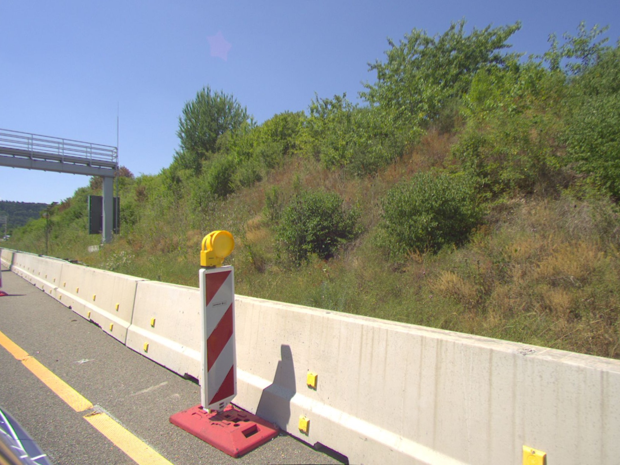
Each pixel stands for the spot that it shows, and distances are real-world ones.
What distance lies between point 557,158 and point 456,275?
17.6ft

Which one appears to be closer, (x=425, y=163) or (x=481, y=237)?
(x=481, y=237)

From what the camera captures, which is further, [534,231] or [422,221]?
[422,221]

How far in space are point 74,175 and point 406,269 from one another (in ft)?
77.9

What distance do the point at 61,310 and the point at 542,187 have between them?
10676 mm

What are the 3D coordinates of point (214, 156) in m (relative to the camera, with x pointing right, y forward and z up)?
(-6.94, 28.07, 5.34)

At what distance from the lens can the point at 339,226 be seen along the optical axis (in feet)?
34.6

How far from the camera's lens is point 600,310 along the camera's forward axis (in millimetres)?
5342

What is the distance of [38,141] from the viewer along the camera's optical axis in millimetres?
23309

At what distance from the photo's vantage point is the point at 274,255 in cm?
1129

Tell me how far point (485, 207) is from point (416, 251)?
167 cm

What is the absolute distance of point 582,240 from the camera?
244 inches

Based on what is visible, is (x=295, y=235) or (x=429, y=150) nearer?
(x=295, y=235)

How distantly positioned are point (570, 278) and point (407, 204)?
3.53 m

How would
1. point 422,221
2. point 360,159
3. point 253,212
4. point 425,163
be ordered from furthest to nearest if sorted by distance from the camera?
point 253,212 > point 360,159 > point 425,163 > point 422,221

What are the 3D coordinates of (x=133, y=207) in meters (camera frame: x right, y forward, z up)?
(-13.92, 30.62, 1.91)

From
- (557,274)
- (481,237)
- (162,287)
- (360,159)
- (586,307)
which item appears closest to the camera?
(586,307)

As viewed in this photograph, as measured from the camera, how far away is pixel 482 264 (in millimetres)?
6321

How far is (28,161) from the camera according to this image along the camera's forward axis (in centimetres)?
2230

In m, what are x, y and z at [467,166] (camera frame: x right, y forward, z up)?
(3.86, 9.39, 1.57)

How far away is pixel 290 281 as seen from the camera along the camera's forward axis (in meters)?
9.34

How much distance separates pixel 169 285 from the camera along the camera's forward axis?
410 inches

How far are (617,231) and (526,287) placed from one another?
6.41 ft
